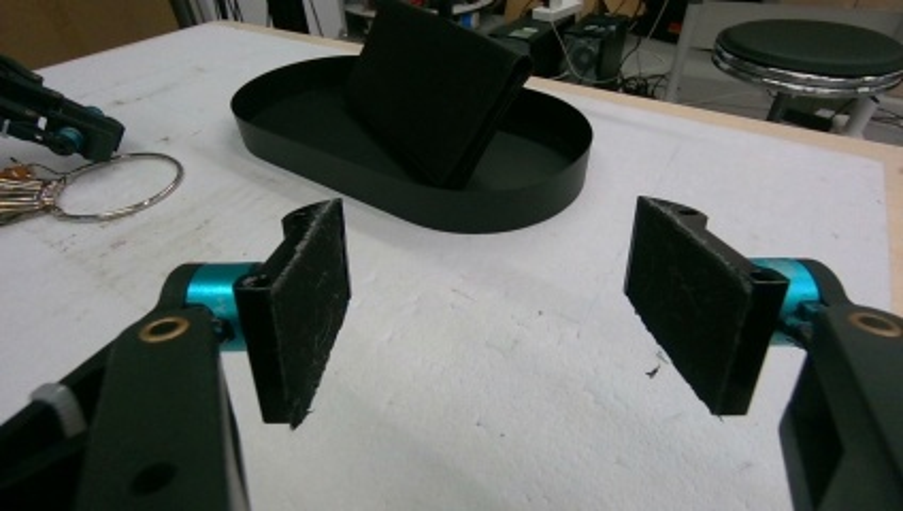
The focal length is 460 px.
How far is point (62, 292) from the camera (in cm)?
24.8
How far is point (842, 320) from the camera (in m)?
0.07
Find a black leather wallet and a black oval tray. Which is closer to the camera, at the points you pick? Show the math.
Black leather wallet: at (437, 79), depth ≈ 31.6 cm
Black oval tray: at (522, 199), depth ≈ 26.2 cm
Compare the depths: 26.2 < 31.6
Closer to the camera: black oval tray
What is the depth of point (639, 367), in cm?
20.0
